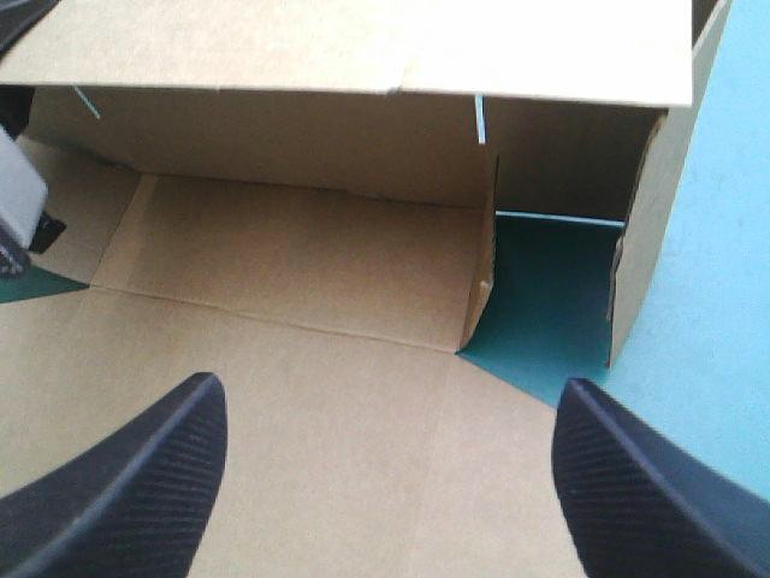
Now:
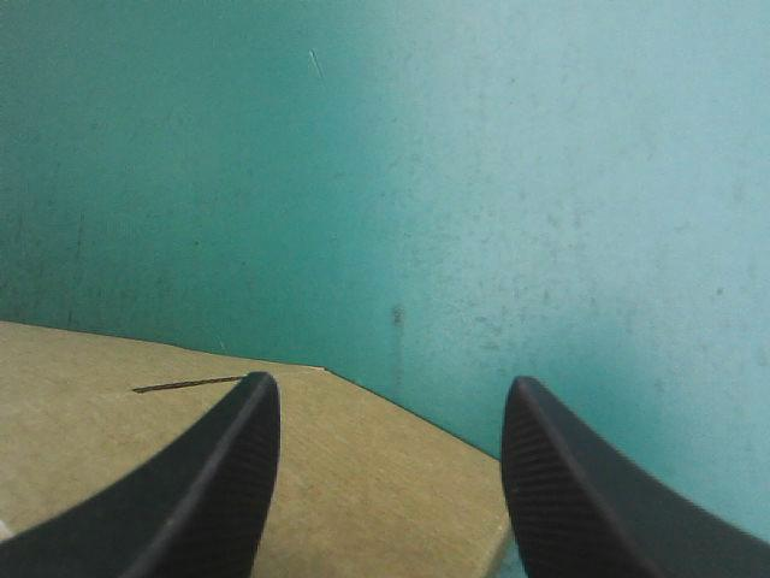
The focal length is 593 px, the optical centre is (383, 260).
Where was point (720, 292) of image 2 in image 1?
out of view
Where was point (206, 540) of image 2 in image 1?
on the gripper
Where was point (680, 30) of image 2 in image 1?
[749, 34]
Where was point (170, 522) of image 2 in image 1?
on the gripper
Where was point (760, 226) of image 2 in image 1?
out of view
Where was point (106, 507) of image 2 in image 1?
on the gripper
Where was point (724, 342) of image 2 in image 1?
out of view
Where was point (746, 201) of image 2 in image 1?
out of view
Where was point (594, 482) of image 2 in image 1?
on the gripper
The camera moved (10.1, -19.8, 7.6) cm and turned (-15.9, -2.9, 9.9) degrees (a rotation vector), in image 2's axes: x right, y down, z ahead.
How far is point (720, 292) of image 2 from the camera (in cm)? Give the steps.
Match in image 1: out of view, so can't triangulate
Depth by eye ≈ 23.4 cm
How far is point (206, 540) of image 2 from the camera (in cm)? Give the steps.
Match in image 1: it moves with the camera, so can't triangulate
Depth by eye ≈ 7.9 cm
